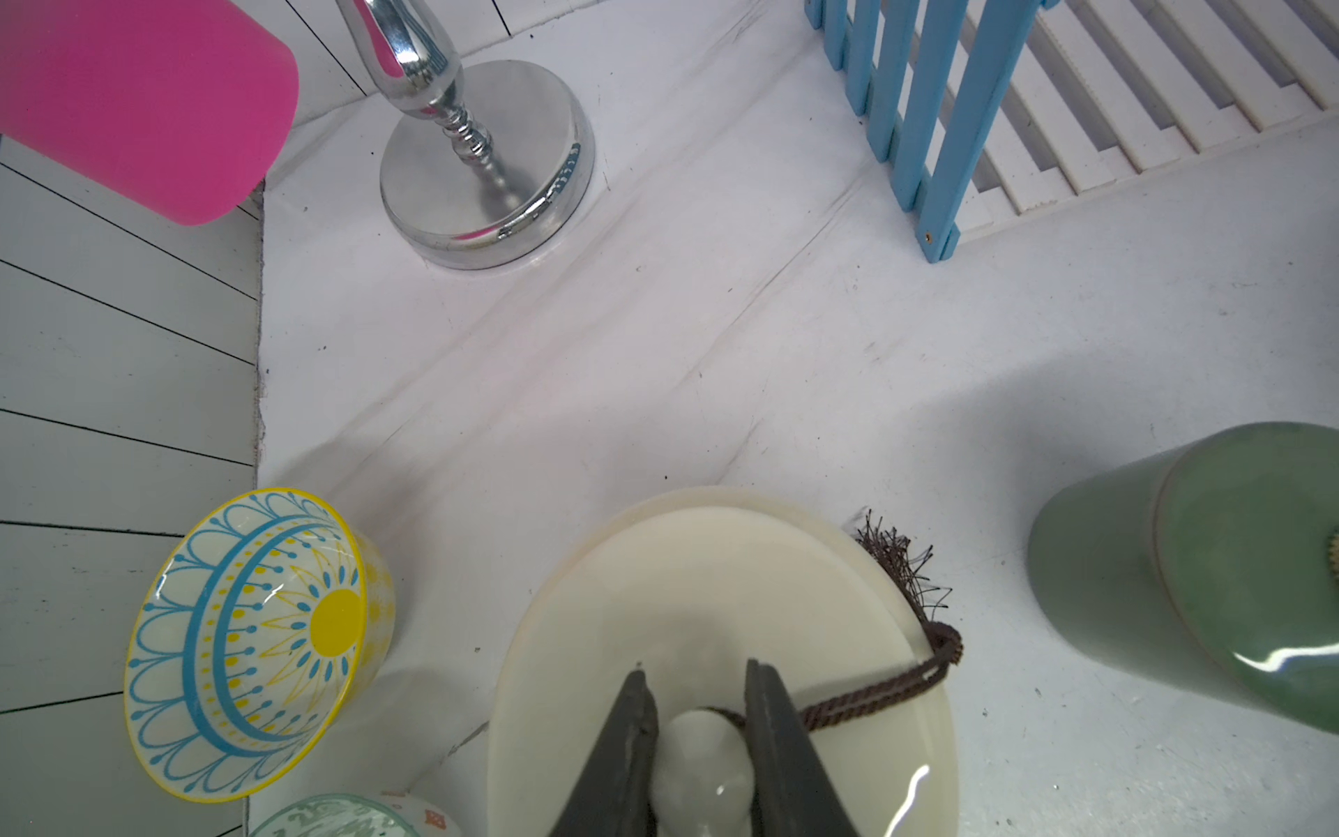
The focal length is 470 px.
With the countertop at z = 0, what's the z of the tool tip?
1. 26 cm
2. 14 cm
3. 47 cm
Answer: 2. 14 cm
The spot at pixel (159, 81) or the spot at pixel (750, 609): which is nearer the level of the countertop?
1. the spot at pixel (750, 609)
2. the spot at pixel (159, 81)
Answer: 1. the spot at pixel (750, 609)
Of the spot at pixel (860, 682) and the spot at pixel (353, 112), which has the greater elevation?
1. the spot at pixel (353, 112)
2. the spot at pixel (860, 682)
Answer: 2. the spot at pixel (860, 682)
